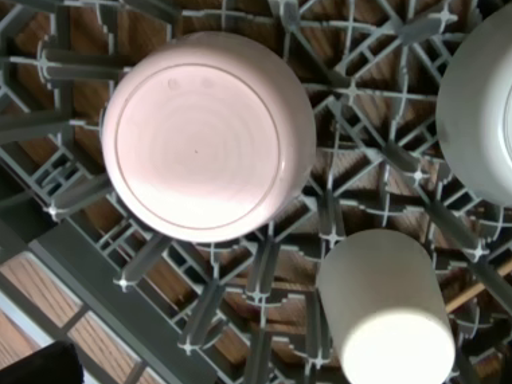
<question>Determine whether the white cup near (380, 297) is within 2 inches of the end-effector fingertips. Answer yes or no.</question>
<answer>no</answer>
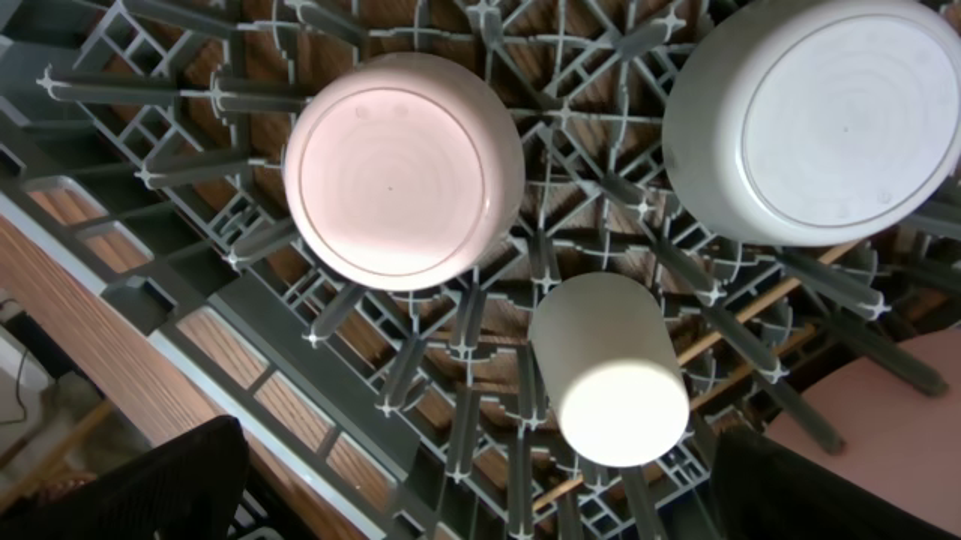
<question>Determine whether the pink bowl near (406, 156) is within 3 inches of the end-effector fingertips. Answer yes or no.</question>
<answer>no</answer>
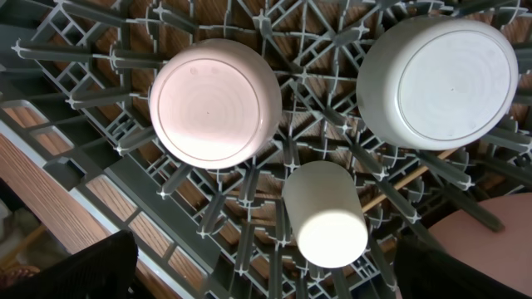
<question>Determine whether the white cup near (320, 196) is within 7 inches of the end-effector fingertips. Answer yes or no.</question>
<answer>yes</answer>
